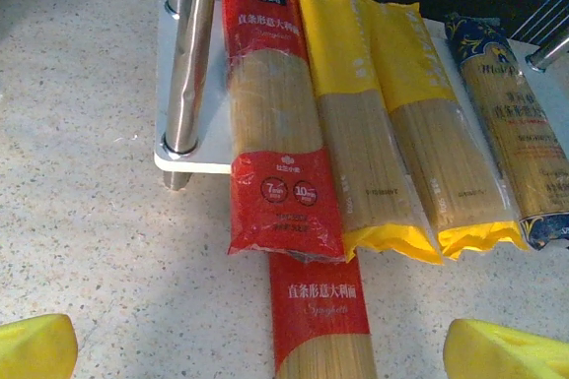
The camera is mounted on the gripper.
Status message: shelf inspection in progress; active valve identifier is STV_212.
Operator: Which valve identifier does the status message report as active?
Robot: STV_212
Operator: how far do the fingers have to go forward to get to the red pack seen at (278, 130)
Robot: 22.9cm
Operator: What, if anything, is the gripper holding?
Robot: The gripper is not holding anything.
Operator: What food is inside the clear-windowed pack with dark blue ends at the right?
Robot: Dry spaghetti
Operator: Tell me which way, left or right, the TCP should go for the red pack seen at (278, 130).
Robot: right
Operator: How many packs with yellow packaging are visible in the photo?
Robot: Two packs
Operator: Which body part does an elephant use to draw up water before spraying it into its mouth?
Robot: An elephant uses its trunk to draw up water.
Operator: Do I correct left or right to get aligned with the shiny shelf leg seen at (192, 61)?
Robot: left
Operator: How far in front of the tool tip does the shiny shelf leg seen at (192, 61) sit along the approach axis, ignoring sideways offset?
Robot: 16.7cm
